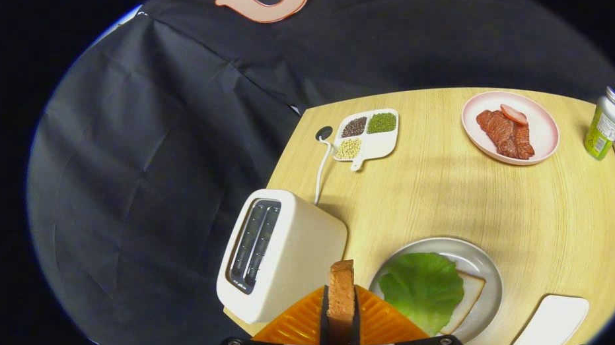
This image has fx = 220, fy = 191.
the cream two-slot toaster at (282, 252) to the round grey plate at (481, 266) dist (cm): 26.7
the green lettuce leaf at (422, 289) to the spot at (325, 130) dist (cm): 51.6
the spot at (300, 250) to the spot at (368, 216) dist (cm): 16.3
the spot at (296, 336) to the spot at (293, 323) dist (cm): 1.1
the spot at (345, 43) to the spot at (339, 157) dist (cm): 43.2
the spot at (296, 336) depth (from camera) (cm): 7.2
